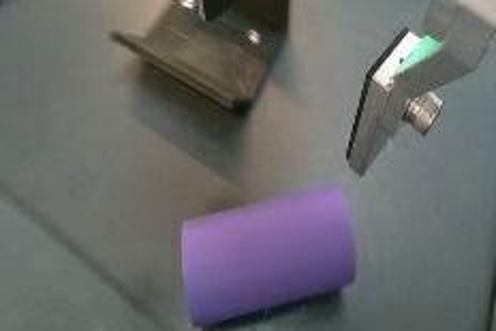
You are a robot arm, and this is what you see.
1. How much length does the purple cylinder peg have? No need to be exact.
10cm
